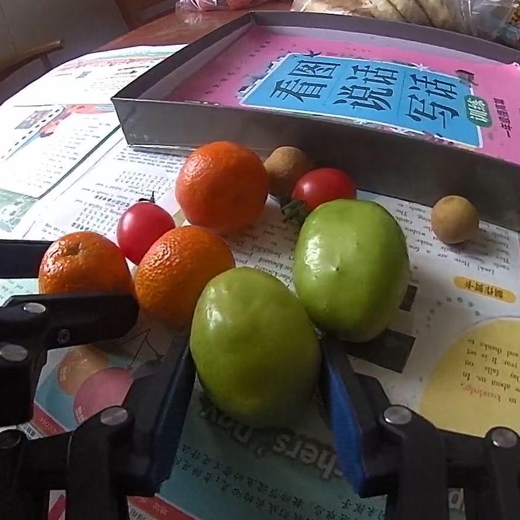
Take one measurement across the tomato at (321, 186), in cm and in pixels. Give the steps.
Physical span ≈ 2.8 cm
Edge pixels: (292, 195), (350, 179)
Span in the image = sqrt((350 - 292)^2 + (195 - 179)^2) = 60 px
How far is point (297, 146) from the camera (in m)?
0.184
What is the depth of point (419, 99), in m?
0.233
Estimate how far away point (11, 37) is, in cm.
76.5
